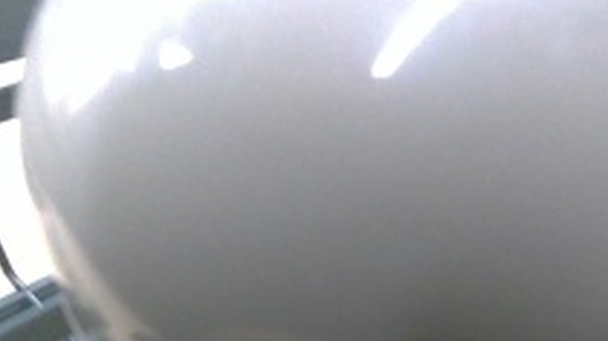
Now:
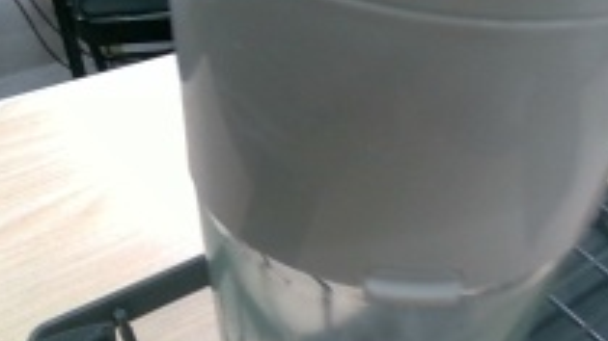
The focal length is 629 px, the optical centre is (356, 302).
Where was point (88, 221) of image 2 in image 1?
out of view
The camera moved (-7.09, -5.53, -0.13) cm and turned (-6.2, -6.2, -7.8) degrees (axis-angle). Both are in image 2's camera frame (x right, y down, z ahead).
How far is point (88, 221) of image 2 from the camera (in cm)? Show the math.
In image 1: out of view, so can't triangulate
Depth by eye ≈ 29.8 cm
